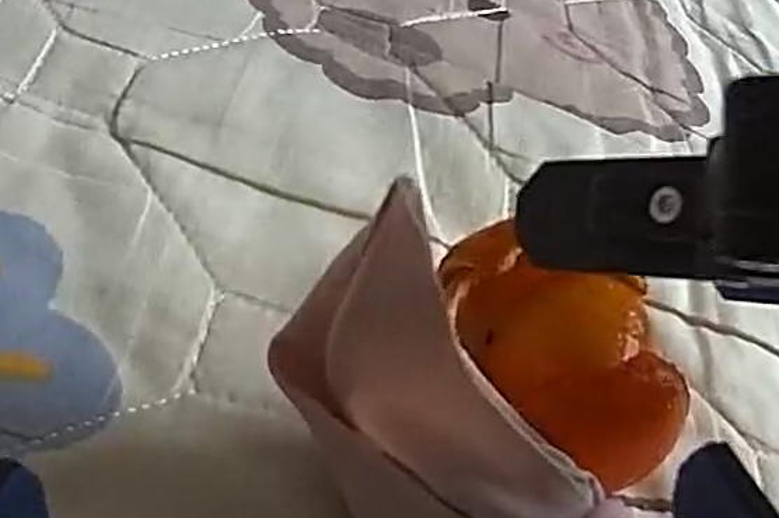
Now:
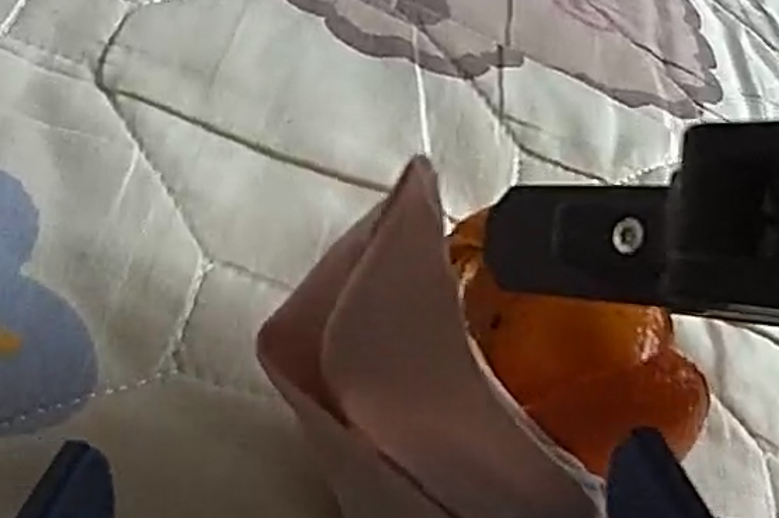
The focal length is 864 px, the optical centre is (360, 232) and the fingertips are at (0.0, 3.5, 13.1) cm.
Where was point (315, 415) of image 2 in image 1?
[325, 421]
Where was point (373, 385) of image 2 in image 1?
[374, 393]
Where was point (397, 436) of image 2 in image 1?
[399, 438]
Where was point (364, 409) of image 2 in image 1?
[368, 415]
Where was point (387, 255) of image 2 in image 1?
[377, 273]
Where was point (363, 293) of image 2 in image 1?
[358, 308]
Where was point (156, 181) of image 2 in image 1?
[169, 221]
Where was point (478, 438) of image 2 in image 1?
[474, 438]
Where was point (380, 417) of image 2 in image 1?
[382, 422]
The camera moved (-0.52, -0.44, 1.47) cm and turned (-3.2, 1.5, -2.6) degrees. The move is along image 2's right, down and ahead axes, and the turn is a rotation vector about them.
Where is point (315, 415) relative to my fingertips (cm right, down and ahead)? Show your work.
Match in image 1: (325, 421)
Lens distortion: small
With the camera's turn undone = (325, 421) rotated by (3.2, -1.5, 2.6) degrees = (295, 369)
Shift in y = 369 - 415 = -46 px
Pixels from centre = 369 - 232 = 137 px
Depth = (focal length * move down - pixels from centre * move ahead) / shift = (864 * (-0.44) - 137 * 1.47) / (-46) = (-380.16 - 201.39) / (-46) = -581.55 / (-46) = 12.6 cm
Right of the camera = (x - centre x) * depth / focal length = (315 - 360) * 12.6 / 864 = -0.7 cm
Down from the camera = (y - centre y) * depth / focal length = (415 - 232) * 12.6 / 864 = 2.7 cm
Offset = (right, down, depth) - fingertips = (-0.7, 2.7, 12.6) - (0.0, 3.5, 13.1) = (-0.7, -0.8, -0.5) cm
If I closed now, would that point be between the fingertips? yes
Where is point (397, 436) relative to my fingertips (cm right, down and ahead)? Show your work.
Match in image 1: (399, 438)
Lens distortion: small
With the camera's turn undone = (399, 438) rotated by (3.2, -1.5, 2.6) degrees = (368, 389)
Shift in y = 389 - 436 = -47 px
Pixels from centre = 389 - 232 = 157 px
Depth = (focal length * move down - pixels from centre * move ahead) / shift = (864 * (-0.44) - 157 * 1.47) / (-47) = (-380.16 - 230.79) / (-47) = -610.95 / (-47) = 13.0 cm
Right of the camera = (x - centre x) * depth / focal length = (397 - 360) * 13.0 / 864 = 0.6 cm
Down from the camera = (y - centre y) * depth / focal length = (436 - 232) * 13.0 / 864 = 3.1 cm
Offset = (right, down, depth) - fingertips = (0.6, 3.1, 13.0) - (0.0, 3.5, 13.1) = (0.6, -0.4, -0.1) cm
If I closed now, would that point be between the fingertips? yes
